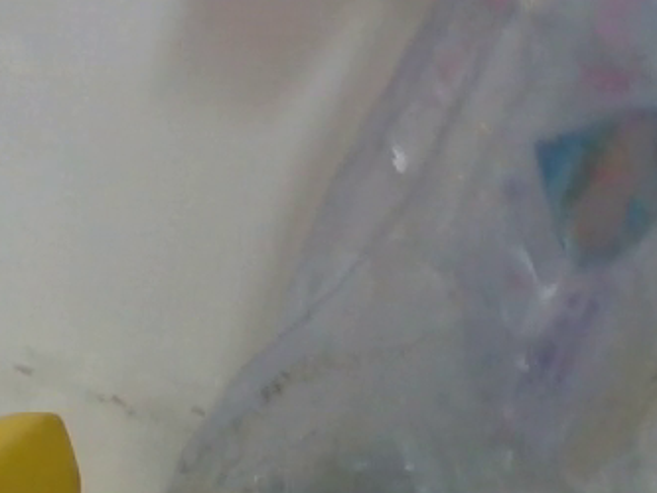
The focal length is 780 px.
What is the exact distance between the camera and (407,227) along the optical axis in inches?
4.67

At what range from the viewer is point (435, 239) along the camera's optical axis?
117 mm

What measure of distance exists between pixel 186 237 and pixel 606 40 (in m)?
0.07

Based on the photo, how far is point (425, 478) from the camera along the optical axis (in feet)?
0.36

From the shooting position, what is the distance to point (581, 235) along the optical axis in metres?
0.12

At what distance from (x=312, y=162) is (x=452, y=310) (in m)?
0.03

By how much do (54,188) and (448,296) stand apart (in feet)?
0.20

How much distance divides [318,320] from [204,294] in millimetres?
18

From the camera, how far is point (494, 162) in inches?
4.70

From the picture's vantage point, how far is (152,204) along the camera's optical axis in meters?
0.12

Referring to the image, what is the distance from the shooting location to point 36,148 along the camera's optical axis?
0.394ft

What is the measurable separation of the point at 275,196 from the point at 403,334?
0.096ft

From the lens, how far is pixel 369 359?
0.11 metres

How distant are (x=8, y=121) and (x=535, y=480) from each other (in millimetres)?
95

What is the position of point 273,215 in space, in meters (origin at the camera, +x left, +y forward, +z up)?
(0.008, 0.121, 0.005)

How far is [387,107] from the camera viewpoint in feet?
0.41

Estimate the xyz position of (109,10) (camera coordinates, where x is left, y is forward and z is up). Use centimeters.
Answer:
(3.4, 12.4, 3.7)

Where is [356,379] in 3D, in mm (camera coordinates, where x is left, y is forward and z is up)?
(-4, 113, -19)
